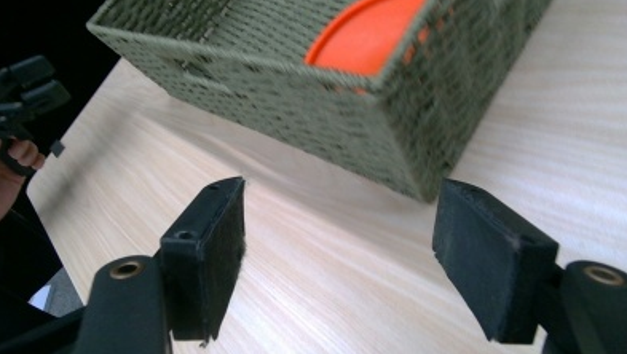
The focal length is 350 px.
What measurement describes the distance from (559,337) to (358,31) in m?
0.29

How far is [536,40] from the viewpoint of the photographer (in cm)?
24.1

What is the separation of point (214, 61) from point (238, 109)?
0.08 m

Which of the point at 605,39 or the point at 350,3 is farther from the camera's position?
the point at 350,3

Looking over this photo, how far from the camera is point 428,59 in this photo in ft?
0.52

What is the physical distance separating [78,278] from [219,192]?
405 mm

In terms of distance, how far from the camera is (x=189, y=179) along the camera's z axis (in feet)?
1.20

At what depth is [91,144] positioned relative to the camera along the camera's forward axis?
52.5cm

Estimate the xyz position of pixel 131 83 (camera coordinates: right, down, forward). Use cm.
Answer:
(-29.1, -14.9, 54.5)

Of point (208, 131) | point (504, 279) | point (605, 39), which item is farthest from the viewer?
point (208, 131)

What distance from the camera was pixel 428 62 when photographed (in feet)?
0.52

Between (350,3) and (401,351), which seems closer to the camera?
(401,351)

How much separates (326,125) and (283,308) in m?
0.14

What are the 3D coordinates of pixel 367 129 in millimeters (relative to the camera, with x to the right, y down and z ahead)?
(27, -24, 175)

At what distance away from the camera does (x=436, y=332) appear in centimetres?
19.7

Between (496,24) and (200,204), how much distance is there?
0.635ft

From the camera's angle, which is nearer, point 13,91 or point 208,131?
point 208,131

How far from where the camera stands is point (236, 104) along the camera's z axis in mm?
289

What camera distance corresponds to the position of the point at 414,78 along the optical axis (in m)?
0.15

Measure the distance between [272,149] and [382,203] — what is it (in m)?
0.12

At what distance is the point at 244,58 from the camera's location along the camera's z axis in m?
0.19

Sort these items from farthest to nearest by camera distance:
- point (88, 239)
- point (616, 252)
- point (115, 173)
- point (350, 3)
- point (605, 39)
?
point (115, 173), point (88, 239), point (350, 3), point (605, 39), point (616, 252)

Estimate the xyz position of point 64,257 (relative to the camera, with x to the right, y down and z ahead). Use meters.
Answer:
(-0.313, 0.101, 0.426)
